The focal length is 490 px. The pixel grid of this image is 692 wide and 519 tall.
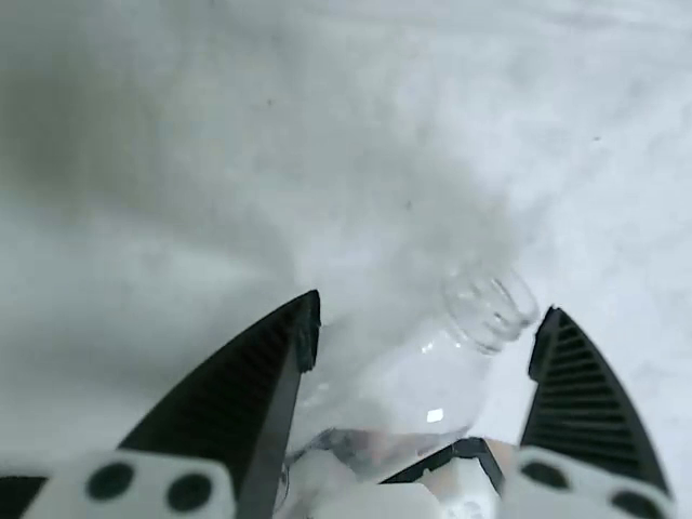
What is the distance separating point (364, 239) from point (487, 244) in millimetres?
32

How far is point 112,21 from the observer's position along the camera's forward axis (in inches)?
3.85

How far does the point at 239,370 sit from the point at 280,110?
0.187ft

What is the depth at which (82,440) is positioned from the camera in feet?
0.632

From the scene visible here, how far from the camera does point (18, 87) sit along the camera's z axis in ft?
0.350

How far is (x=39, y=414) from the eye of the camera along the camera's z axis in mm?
182

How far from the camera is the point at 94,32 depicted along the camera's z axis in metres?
0.099

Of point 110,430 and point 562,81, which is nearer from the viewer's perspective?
point 562,81

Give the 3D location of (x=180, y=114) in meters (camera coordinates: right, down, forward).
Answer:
(-0.039, -0.033, 0.109)

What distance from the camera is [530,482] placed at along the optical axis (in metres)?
0.075

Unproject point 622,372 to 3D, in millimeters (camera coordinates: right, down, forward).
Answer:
(85, 36, 156)

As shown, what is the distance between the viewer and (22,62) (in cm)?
10.4

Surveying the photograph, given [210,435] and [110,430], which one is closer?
[210,435]

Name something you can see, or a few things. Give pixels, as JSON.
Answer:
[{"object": "clear bottle", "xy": [433, 373]}]

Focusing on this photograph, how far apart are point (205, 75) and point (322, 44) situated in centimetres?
2.6

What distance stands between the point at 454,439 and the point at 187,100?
0.146m

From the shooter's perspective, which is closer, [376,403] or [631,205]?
[631,205]

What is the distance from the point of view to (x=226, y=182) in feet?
0.391
